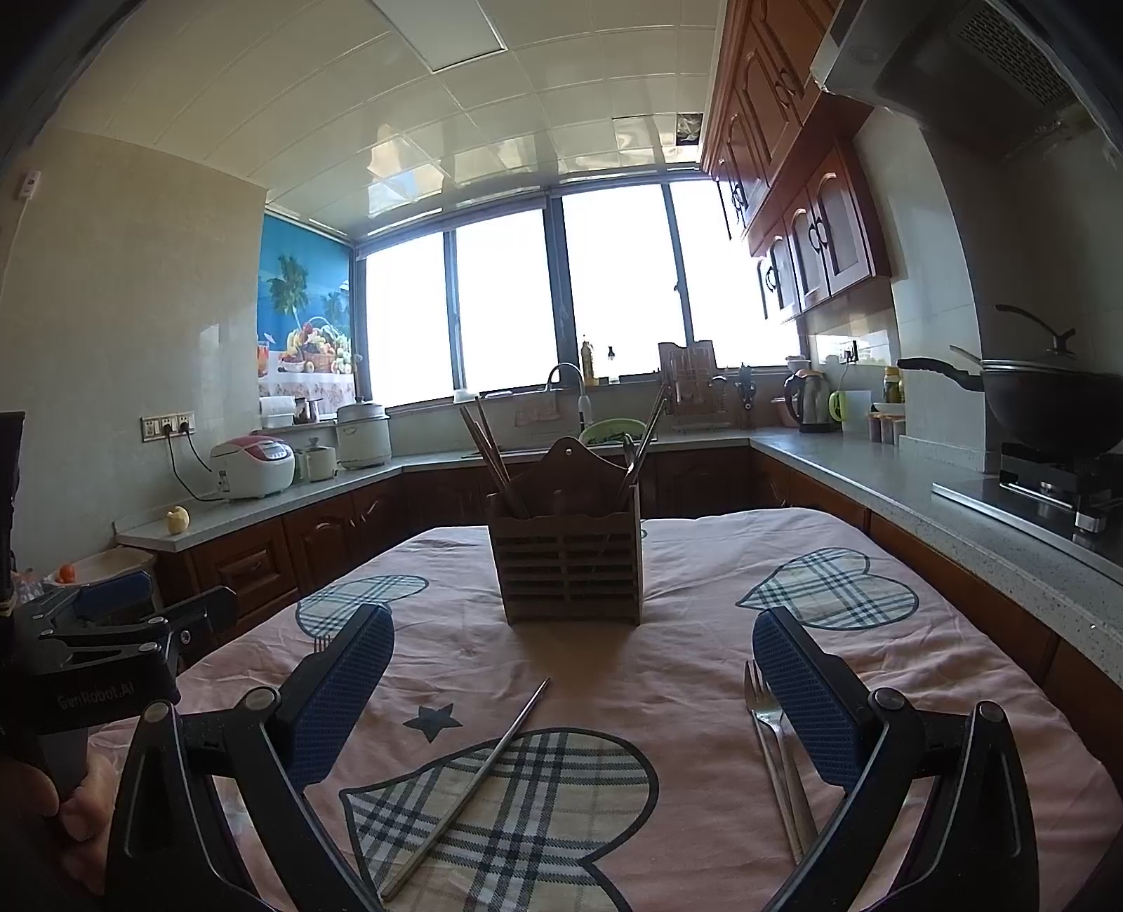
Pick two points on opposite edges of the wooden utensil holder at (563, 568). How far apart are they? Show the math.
Real span ≈ 14.8 cm
Edges: (495, 563), (641, 555)
Apparent span = √((641 − 495)² + (563 − 555)²) = 146 px
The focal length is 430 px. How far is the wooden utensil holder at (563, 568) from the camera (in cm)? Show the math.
Distance = focal length × real span / apparent span = 430 × 14.8 / 146 = 43.6 cm
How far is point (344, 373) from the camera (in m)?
2.374
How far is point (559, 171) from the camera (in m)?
1.978
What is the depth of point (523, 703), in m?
0.303
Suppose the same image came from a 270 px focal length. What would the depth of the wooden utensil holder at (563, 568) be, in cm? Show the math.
Distance = focal length × real span / apparent span = 270 × 14.8 / 146 = 27.4 cm
